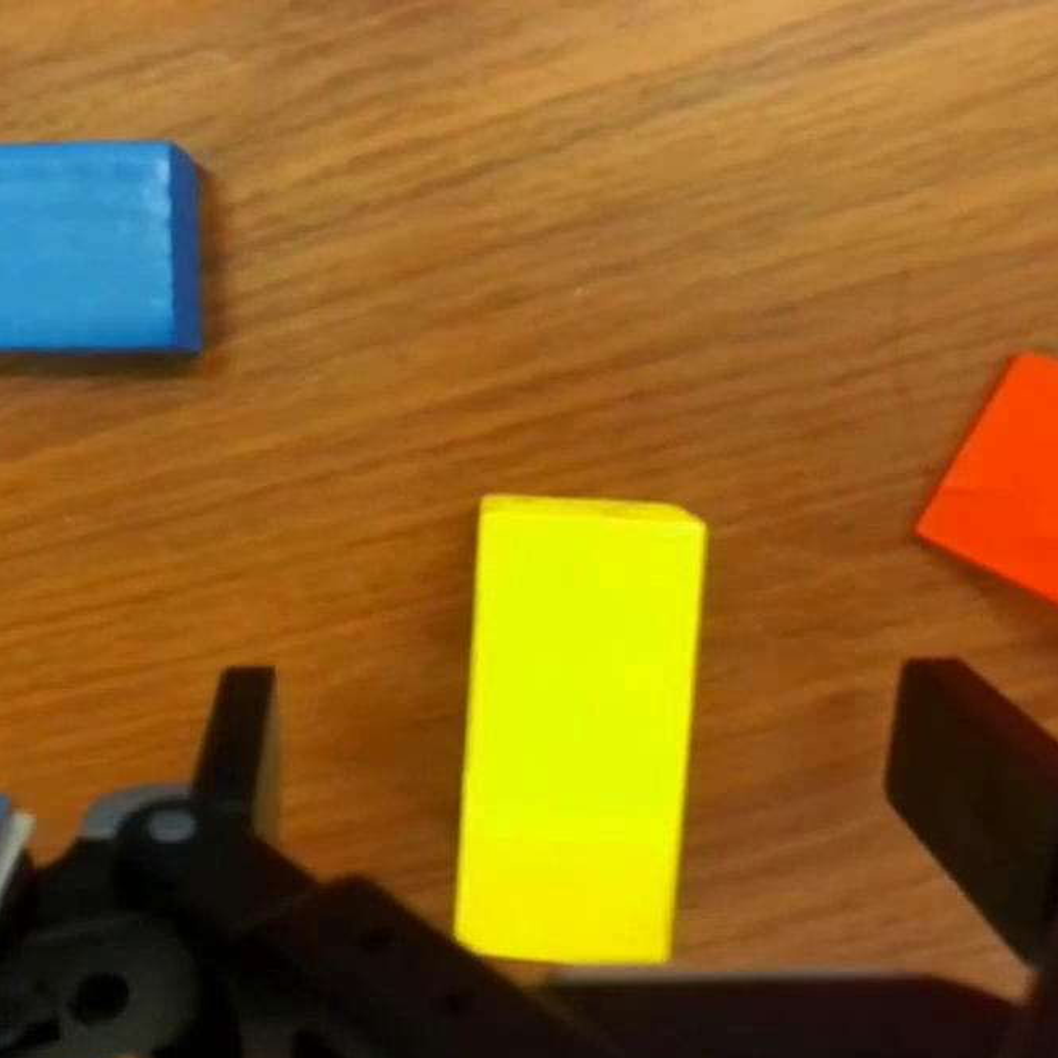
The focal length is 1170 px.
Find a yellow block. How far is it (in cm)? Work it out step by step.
Location: (590, 561)
Edges: (469, 723), (688, 739)
Size in the image = sqrt((688 - 469)^2 + (739 - 723)^2) = 220 px
Physical size ≈ 2.8 cm
Depth = focal length * physical size / size in the image = 1170 * 2.8 / 220 = 14.9 cm
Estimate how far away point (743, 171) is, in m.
0.17
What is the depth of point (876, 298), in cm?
16.9
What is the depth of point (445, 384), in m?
0.18
